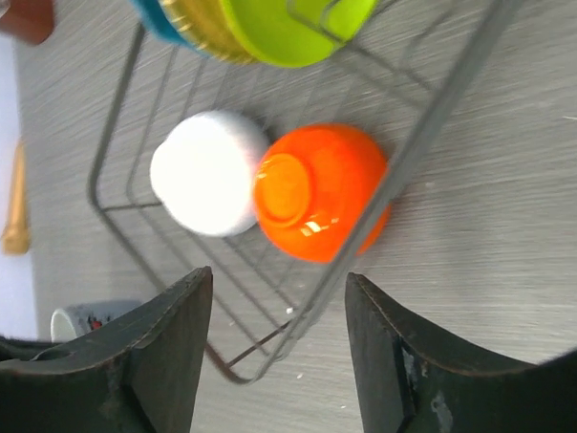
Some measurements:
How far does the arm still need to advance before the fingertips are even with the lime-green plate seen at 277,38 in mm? about 201mm
